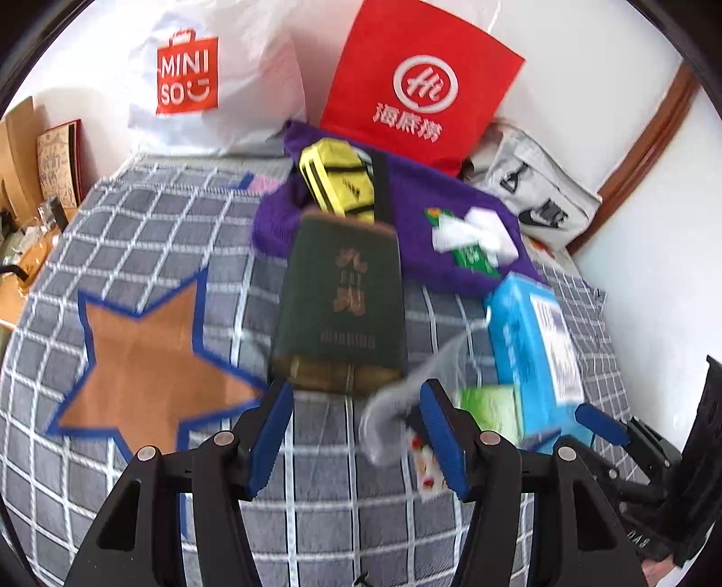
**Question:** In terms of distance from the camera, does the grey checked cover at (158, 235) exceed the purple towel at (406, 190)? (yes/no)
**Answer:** No.

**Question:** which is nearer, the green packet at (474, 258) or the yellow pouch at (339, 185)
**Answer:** Going with the yellow pouch.

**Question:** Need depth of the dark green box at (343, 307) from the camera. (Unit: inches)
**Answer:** Looks like 6.3 in.

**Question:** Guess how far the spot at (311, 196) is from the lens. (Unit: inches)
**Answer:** Close to 9.7 in.

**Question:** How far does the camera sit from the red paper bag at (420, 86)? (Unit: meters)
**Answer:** Depth: 0.264 m.

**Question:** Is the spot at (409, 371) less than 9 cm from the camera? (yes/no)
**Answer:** No.

